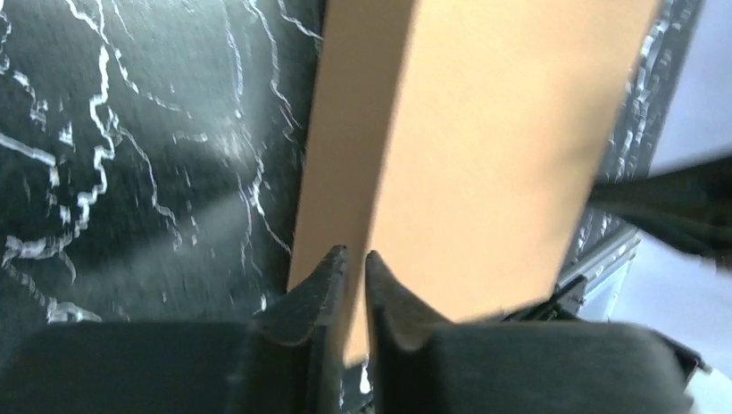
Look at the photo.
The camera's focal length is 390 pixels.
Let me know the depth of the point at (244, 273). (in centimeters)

Approx. 19.4 cm

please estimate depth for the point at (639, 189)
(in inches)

Approx. 9.7 in

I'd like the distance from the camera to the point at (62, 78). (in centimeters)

Approx. 12.4 cm

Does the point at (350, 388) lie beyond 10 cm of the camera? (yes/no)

Yes

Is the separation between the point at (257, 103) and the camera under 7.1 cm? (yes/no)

No

